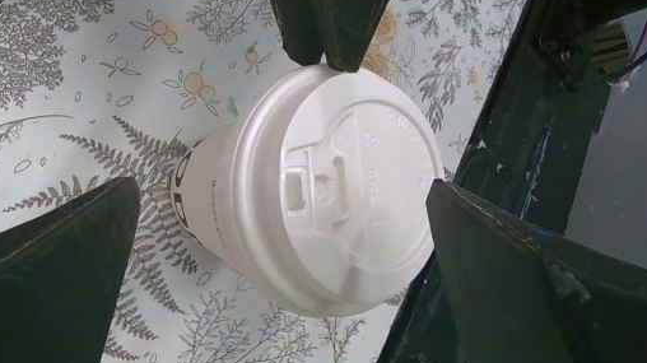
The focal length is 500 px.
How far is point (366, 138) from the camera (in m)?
0.169
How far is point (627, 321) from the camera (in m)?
0.063
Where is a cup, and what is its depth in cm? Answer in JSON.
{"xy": [305, 192], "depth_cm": 15.2}
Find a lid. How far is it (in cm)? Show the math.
Position in the image: (362, 163)
Endpoints: (361, 70), (361, 302)
Size in the image = 302 − 70 = 232 px
Physical size ≈ 7.8 cm
Depth = focal length × physical size / size in the image = 500 × 7.8 / 232 = 16.8 cm
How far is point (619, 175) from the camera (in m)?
0.494
